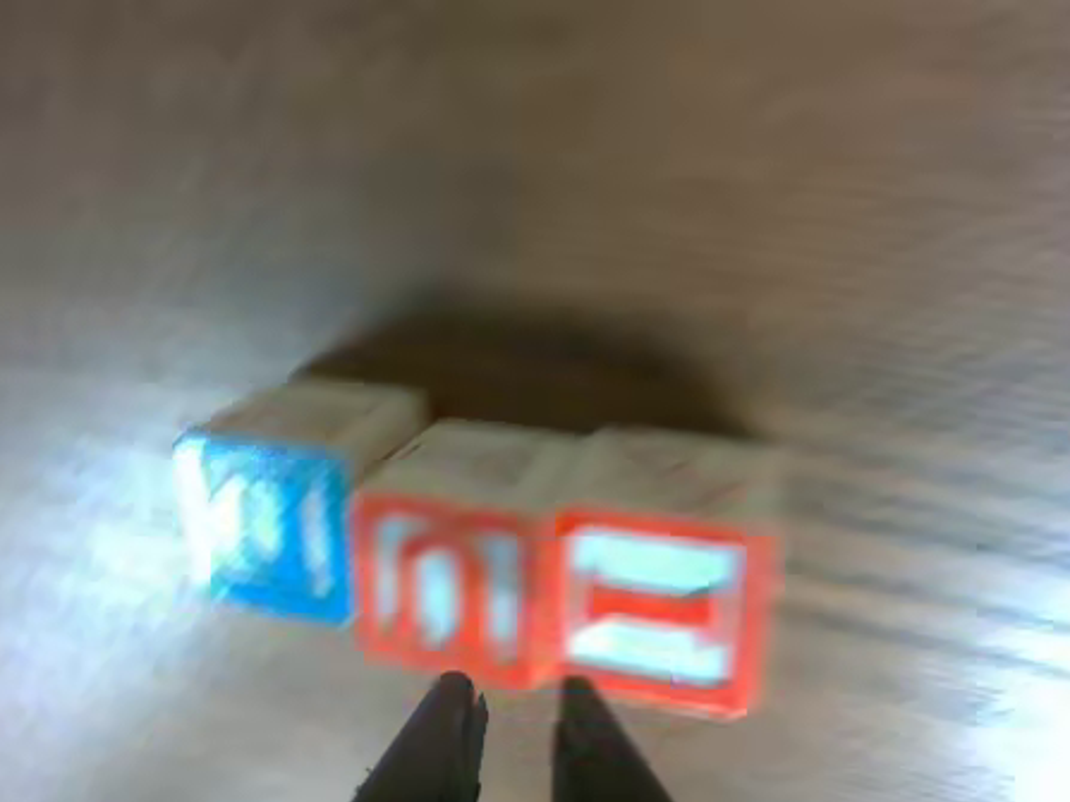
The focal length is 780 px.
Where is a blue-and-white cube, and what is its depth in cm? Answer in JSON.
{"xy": [274, 463], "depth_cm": 11.7}
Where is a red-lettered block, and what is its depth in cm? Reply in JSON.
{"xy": [456, 503], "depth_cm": 11.0}
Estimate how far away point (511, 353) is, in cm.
13.2
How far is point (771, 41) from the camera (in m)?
0.105
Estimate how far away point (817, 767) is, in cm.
14.1
